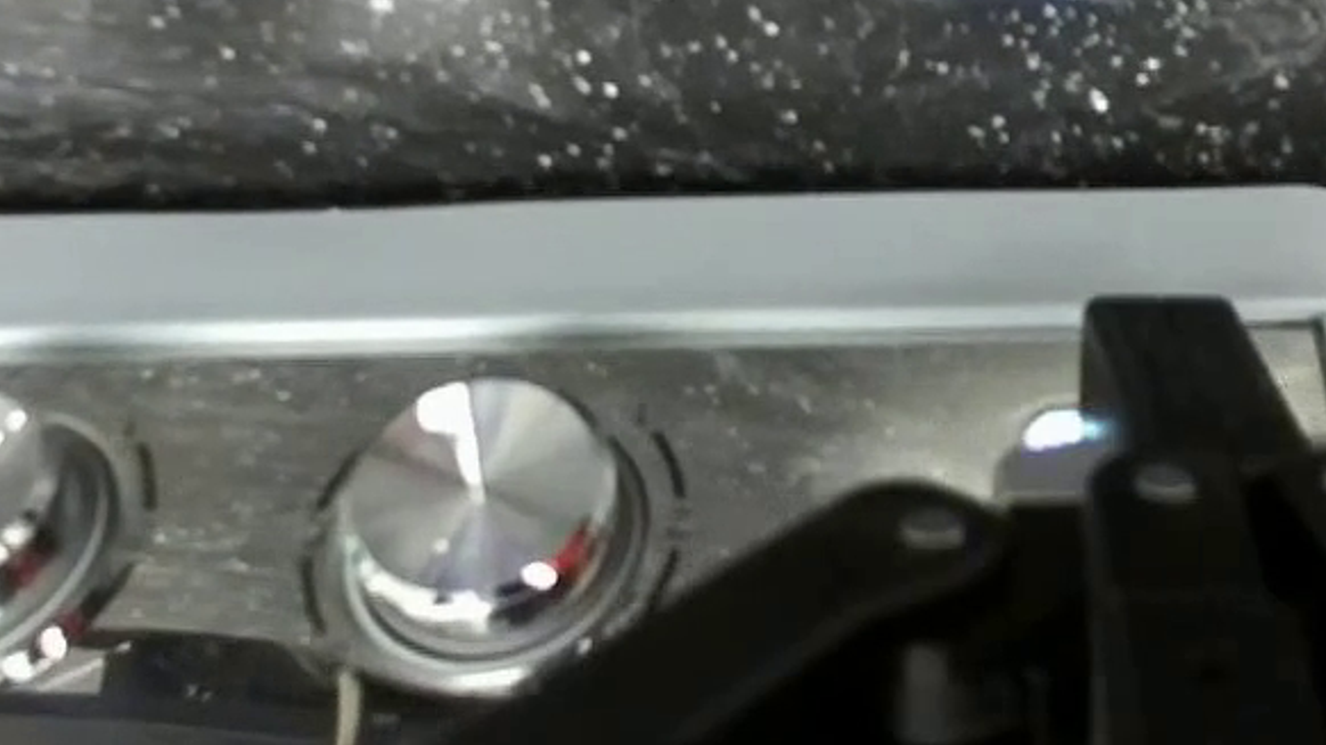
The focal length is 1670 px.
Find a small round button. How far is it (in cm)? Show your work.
Location: (488, 502)
Edges: (356, 648), (596, 428)
Apparent size = sqrt((596 - 356)^2 + (648 - 428)^2) = 326 px
Actual size ≈ 3.2 cm
Depth = focal length * actual size / apparent size = 1670 * 3.2 / 326 = 16.4 cm
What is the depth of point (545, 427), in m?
0.178
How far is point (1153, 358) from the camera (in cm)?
15.2
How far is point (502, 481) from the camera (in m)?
0.174
